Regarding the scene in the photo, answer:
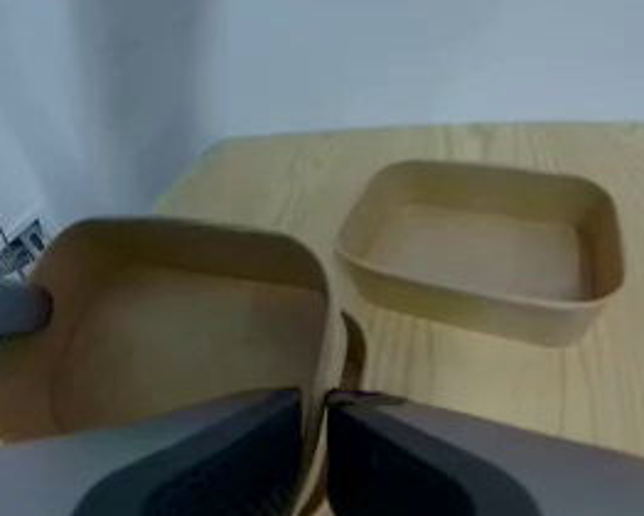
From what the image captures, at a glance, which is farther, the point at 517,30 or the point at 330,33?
the point at 330,33

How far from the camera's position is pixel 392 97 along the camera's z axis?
1.253 feet

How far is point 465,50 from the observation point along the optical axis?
321mm

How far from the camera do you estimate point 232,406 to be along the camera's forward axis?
9.7 cm

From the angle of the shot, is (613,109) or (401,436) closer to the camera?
(401,436)

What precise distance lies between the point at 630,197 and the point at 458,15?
226 millimetres

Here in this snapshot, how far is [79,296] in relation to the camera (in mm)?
172

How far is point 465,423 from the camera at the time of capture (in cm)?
8.7

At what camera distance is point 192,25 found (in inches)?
15.23

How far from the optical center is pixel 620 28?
0.829 feet

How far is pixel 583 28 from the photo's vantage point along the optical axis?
10.51 inches

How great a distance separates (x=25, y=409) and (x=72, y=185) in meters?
0.663

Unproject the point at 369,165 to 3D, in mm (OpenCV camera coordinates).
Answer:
(48, -91, 359)

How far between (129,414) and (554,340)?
211 millimetres

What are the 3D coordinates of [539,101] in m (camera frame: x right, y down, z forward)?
(0.228, -0.156, 0.332)

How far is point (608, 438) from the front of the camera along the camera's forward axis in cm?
14.7

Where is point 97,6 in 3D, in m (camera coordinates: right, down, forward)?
(-0.317, -0.344, 0.396)

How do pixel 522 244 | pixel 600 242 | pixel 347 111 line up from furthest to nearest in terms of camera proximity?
pixel 347 111 > pixel 522 244 > pixel 600 242

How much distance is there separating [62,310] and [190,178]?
29.5cm

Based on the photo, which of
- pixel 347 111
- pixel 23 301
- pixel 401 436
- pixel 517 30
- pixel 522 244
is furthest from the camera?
pixel 347 111

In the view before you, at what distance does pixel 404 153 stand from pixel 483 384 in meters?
0.247

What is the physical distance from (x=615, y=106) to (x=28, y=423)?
1.742 feet
